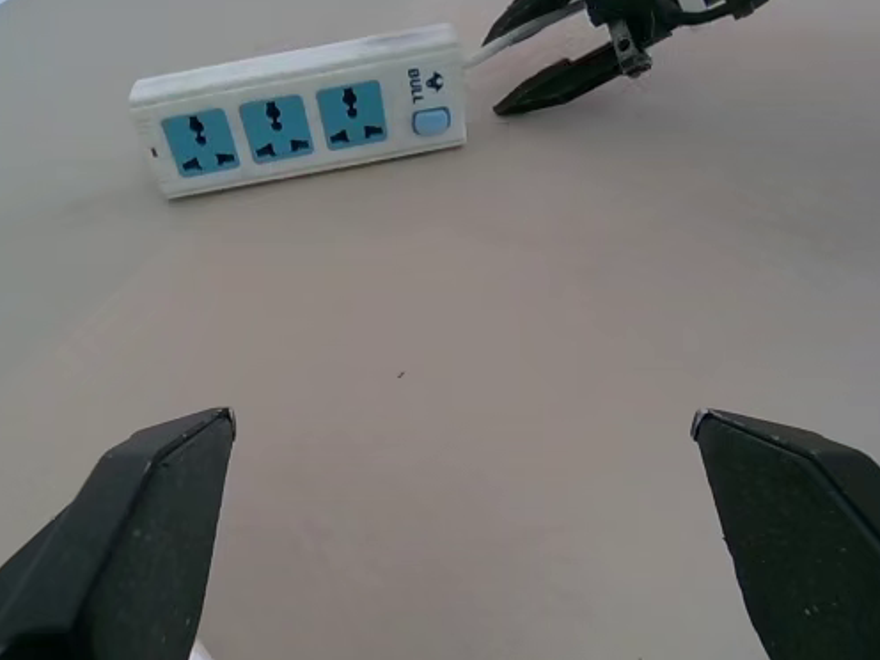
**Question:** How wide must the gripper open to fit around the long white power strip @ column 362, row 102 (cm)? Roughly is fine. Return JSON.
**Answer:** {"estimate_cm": 6}

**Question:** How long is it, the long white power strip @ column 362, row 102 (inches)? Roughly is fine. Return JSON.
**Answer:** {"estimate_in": 7}

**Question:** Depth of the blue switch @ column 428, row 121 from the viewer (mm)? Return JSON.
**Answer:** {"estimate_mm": 370}

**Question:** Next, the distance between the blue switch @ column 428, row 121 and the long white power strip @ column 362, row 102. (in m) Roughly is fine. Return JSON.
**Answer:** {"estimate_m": 0.04}

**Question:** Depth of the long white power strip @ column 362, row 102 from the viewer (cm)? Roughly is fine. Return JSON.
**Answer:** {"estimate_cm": 36}

